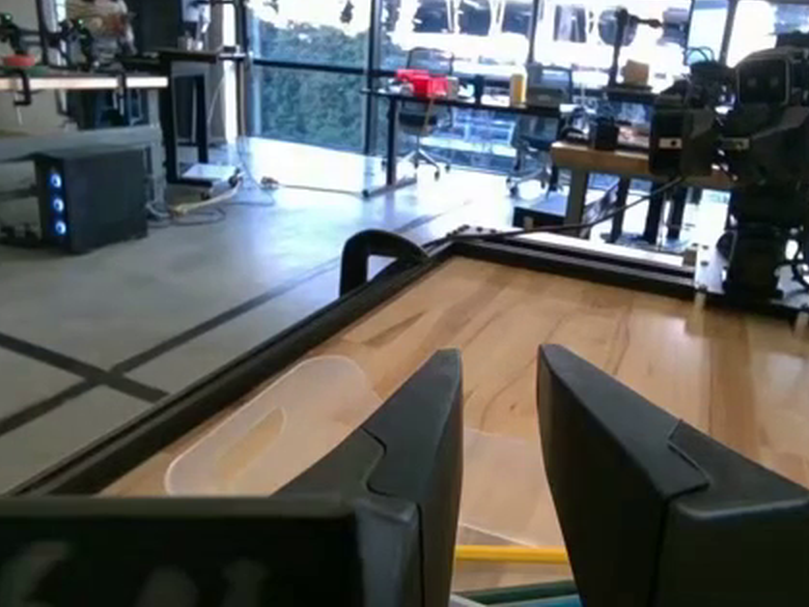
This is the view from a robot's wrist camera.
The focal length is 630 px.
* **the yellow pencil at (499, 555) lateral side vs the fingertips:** Right.
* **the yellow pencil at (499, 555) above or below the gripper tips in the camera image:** Below.
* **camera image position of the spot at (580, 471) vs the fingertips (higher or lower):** Lower.
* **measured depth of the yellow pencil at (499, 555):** 328 mm.
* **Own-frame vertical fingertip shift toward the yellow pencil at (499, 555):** Down.
